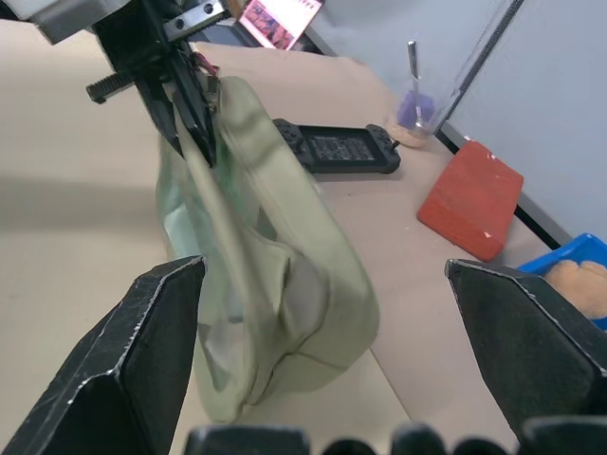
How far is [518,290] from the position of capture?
2.94 inches

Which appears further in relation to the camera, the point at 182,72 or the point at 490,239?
the point at 490,239

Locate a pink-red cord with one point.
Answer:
[201, 62]

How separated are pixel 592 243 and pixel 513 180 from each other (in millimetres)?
154

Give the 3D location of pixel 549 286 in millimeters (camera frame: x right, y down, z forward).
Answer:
(50, 12, 75)

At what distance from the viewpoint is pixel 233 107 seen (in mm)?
256

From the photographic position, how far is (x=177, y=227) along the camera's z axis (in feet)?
1.012

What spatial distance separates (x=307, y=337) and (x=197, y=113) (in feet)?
0.508

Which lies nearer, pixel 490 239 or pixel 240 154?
pixel 240 154

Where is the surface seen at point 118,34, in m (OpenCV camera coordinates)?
(-0.113, -0.120, 0.230)

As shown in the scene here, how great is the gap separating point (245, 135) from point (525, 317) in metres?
0.213

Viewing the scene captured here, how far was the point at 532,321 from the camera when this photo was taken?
70 mm

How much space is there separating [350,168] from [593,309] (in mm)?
347

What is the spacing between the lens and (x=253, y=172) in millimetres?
246

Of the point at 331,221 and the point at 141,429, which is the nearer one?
the point at 141,429

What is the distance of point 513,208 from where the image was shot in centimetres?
57.2

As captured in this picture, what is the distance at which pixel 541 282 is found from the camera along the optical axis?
0.075m

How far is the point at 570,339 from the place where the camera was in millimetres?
62
